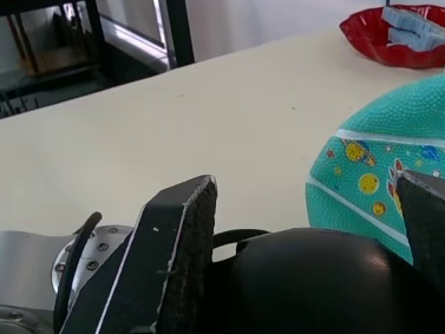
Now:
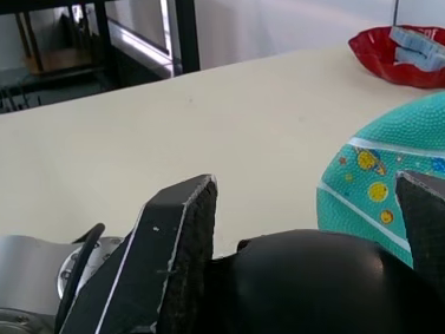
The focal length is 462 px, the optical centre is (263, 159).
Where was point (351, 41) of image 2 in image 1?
[342, 25]
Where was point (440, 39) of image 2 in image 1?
[433, 17]
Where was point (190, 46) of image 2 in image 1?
[183, 38]
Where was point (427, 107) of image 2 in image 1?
[414, 94]
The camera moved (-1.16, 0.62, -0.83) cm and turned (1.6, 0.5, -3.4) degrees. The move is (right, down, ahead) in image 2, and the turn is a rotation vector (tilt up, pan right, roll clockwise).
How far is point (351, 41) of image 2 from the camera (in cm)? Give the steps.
Match in image 1: (342, 25)
Lens distortion: small
With the camera's turn undone = (342, 25) rotated by (-1.6, -0.5, 3.4) degrees = (345, 44)
Parallax in x = 345 - 351 = -6 px, too small to triangulate
Estimated depth ~ 75.1 cm
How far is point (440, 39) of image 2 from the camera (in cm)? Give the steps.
Match in image 1: (433, 17)
Lens distortion: small
With the camera's turn undone = (433, 17) rotated by (-1.6, -0.5, 3.4) degrees = (435, 41)
Parallax in x = 435 - 440 = -5 px, too small to triangulate
Estimated depth ~ 77.6 cm
